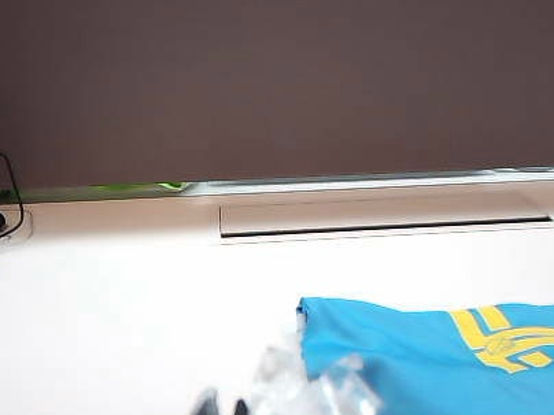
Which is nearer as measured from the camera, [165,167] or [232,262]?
[232,262]

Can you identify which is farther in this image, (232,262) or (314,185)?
(314,185)

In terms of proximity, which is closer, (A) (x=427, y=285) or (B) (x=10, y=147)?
(A) (x=427, y=285)

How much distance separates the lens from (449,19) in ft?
2.341

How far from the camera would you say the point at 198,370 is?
453 mm

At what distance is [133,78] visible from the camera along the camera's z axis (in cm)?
71.9

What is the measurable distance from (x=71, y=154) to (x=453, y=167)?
0.480m

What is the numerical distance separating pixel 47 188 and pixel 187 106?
206mm

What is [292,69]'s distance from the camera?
726mm

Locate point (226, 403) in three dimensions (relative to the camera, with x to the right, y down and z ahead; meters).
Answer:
(-0.033, 0.130, 0.422)

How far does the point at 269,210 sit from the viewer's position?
741mm

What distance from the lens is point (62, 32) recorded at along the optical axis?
687 mm

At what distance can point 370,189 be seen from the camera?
2.638 feet

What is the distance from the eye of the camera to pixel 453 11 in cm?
71.0

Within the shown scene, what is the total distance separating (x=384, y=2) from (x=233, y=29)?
17.5 cm

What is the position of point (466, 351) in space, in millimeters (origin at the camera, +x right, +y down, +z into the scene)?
(133, 101, 443)

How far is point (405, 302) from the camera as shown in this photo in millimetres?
539

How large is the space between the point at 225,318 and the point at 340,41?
0.366 meters

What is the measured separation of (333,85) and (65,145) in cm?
33.2

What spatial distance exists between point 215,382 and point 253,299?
115mm

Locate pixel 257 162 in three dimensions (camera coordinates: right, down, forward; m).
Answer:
(-0.025, -0.057, 0.781)
